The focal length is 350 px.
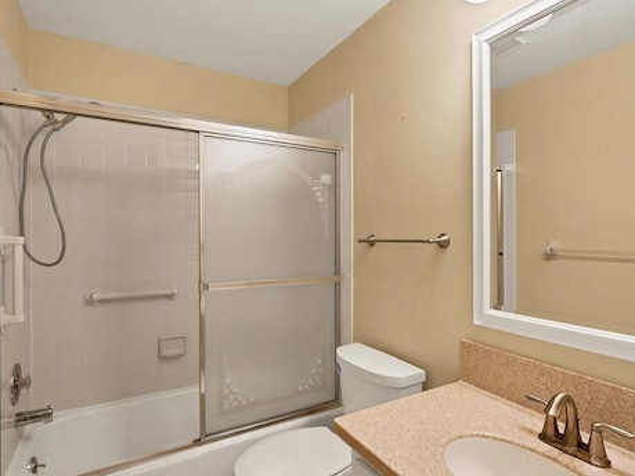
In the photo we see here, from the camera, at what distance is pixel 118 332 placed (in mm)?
2146

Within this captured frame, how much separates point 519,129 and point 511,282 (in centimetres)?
51

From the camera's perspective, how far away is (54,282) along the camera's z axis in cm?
198

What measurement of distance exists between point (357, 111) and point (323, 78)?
486mm

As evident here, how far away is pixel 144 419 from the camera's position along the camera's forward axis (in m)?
2.15

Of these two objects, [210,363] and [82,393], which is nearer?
[210,363]

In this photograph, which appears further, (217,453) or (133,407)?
(133,407)

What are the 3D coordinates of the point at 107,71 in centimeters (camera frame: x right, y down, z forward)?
(-125, -99, 208)

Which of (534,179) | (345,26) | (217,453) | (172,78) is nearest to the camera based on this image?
(534,179)

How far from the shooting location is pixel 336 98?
2069 millimetres

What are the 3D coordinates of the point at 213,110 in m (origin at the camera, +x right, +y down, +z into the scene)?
(-0.71, -0.88, 2.39)

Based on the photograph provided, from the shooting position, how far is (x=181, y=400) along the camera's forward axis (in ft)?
7.40

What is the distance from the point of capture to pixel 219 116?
7.90ft

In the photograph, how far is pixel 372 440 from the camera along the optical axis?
852 mm

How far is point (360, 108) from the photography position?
1866 mm

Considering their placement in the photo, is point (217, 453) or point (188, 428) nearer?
point (217, 453)

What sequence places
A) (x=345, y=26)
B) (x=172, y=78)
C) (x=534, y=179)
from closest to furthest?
(x=534, y=179)
(x=345, y=26)
(x=172, y=78)

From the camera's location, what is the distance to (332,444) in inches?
57.2

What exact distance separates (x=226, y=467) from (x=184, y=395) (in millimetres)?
801

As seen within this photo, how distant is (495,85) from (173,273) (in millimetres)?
2051

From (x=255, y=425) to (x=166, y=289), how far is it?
1.03 m

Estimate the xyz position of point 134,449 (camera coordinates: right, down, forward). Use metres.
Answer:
(-1.04, 1.20, 1.98)

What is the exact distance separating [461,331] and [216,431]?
121cm
